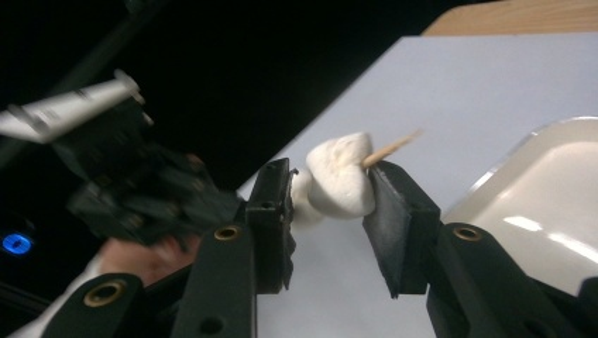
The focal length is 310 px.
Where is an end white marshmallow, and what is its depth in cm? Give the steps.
Pixel: (342, 175)
Edge pixels: (313, 177), (366, 174)
Size in pixels = sqrt((366 - 313)^2 + (177 - 174)^2) = 53 px
Physical size: about 1.8 cm
Depth = focal length * physical size / size in pixels = 310 * 1.8 / 53 = 10.5 cm
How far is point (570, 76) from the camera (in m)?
0.256
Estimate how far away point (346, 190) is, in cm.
9.4
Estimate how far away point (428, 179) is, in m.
0.282
